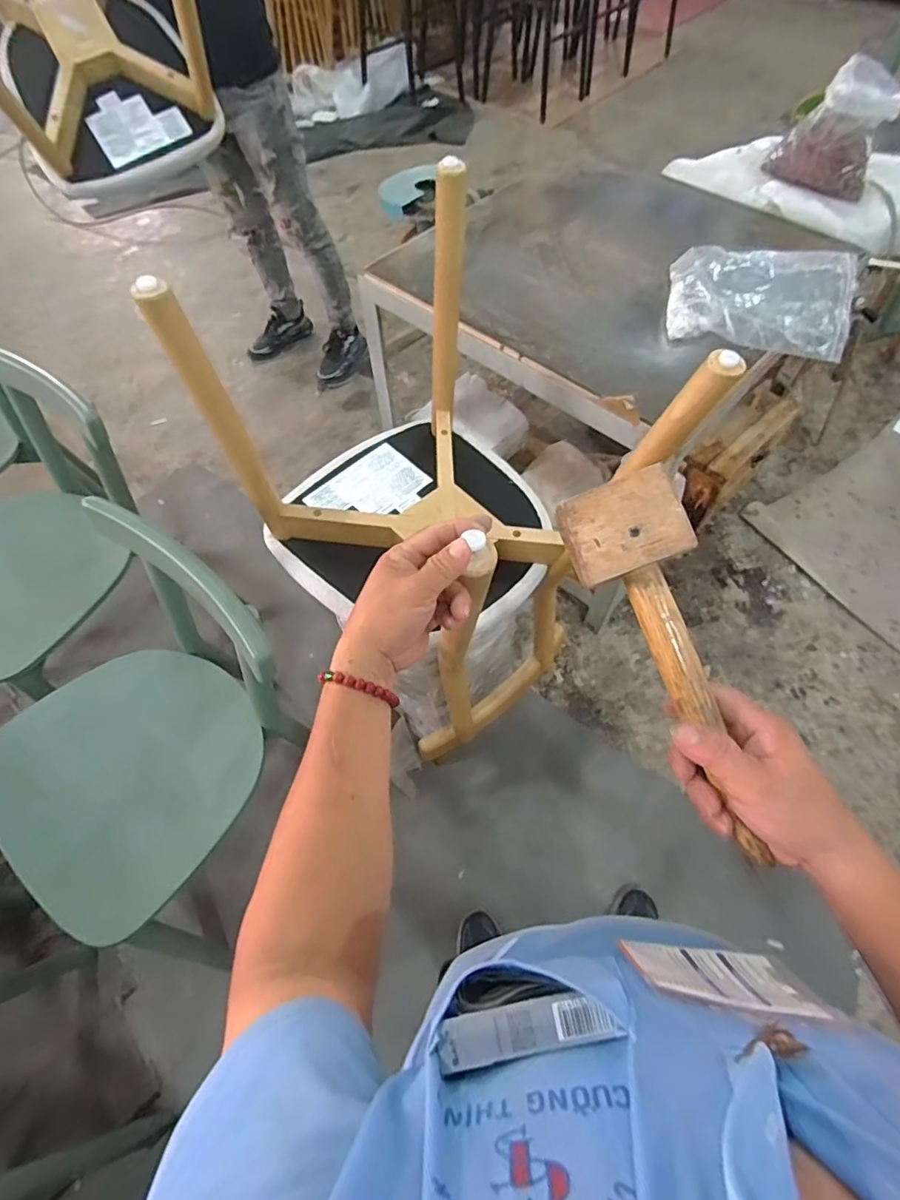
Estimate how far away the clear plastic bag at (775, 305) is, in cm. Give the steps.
Edge pixels: (668, 279), (853, 305)
True size ≈ 36.4 cm
Size in pixels = √((853 − 668)² + (305 − 279)²) = 187 px
Focal length ≈ 560 px
Depth = focal length × true size ÷ size in pixels = 560 × 36.4 ÷ 187 = 109.0 cm
